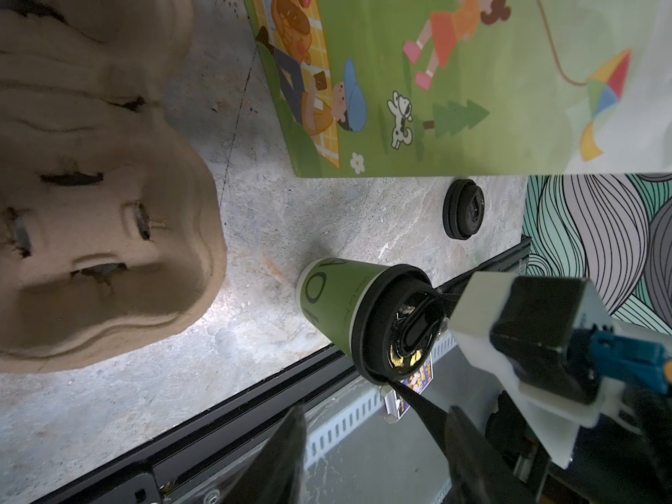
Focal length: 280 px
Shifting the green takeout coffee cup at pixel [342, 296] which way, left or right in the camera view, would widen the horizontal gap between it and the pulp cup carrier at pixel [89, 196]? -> Right.
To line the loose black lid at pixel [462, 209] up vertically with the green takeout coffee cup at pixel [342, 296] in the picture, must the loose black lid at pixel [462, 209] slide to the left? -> Yes.
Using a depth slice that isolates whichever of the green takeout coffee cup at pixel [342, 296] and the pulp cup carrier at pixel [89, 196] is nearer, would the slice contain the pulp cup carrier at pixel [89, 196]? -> Yes.
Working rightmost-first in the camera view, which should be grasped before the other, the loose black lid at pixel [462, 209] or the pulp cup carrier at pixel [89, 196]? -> The loose black lid.
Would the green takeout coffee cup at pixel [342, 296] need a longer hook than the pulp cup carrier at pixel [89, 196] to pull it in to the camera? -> Yes.
